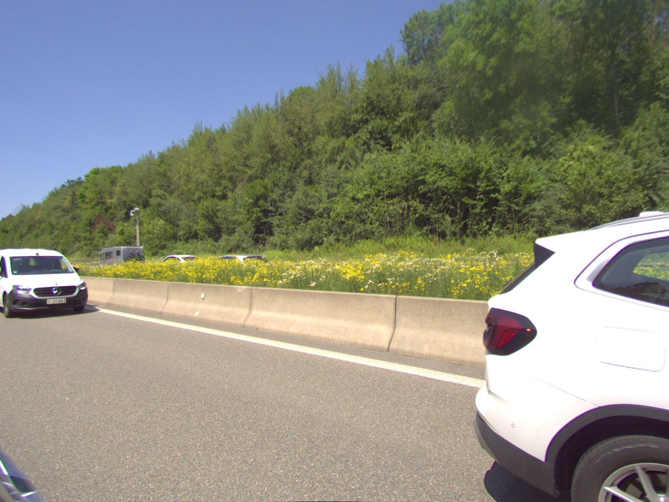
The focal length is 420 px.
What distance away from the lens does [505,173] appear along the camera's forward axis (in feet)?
112

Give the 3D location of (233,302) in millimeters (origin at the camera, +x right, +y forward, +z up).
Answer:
(-2184, 8989, -1073)

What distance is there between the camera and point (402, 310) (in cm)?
626

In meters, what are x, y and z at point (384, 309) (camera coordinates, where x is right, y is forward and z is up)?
(0.77, 6.47, -0.88)

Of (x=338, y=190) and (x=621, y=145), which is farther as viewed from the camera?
(x=338, y=190)

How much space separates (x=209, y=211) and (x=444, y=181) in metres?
37.4

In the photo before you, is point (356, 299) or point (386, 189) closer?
point (356, 299)

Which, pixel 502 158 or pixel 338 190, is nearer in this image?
pixel 502 158

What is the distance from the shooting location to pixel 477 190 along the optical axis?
33.1 metres

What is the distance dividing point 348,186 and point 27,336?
34486 mm

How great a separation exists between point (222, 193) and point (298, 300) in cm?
5682

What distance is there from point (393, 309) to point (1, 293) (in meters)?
11.0

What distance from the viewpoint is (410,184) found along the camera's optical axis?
3608 cm

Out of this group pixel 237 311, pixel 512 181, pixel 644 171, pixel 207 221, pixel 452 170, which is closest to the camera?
pixel 237 311

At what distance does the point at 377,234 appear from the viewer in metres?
40.2

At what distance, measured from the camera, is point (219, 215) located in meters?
61.0

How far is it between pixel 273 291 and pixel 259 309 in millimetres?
554

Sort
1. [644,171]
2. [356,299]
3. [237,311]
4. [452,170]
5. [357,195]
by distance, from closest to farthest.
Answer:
[356,299]
[237,311]
[644,171]
[452,170]
[357,195]

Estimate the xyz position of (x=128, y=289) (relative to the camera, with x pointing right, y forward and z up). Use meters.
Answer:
(-6.20, 12.42, -1.12)

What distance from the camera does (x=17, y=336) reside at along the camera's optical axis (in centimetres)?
820

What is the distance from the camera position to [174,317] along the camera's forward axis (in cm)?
1016

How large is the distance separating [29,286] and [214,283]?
554cm

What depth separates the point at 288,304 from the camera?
7.83 m
